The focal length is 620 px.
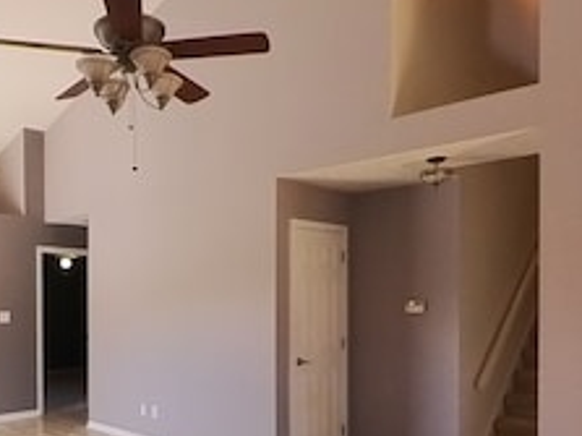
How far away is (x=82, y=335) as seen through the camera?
10.9 m

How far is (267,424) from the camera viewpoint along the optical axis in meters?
4.92

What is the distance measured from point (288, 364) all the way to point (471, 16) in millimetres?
2957

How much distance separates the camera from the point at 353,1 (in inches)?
190

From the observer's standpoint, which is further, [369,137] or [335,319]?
[335,319]

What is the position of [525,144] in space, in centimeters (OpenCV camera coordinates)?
(136, -40, 425)

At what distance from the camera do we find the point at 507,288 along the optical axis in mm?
5928

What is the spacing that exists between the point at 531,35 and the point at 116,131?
377cm

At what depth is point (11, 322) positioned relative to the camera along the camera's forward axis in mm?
7000

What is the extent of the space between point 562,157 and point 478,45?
1.72m

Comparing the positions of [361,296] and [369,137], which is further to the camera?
[361,296]

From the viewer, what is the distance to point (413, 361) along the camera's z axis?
17.8ft

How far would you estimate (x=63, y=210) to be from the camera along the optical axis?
7165 millimetres

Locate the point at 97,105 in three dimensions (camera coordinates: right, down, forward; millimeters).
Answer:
(-2137, -1198, 6680)

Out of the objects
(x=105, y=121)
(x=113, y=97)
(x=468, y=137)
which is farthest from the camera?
(x=105, y=121)

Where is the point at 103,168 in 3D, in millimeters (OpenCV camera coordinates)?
(-2078, -527, 6617)

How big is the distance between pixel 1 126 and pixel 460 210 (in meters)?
5.31

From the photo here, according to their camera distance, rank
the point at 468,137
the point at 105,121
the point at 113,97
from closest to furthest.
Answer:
the point at 113,97 → the point at 468,137 → the point at 105,121

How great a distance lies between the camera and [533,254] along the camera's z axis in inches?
246

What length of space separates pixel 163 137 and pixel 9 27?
181 cm

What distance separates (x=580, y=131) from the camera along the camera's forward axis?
3755 millimetres

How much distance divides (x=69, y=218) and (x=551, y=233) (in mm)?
5265

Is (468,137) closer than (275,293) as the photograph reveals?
Yes
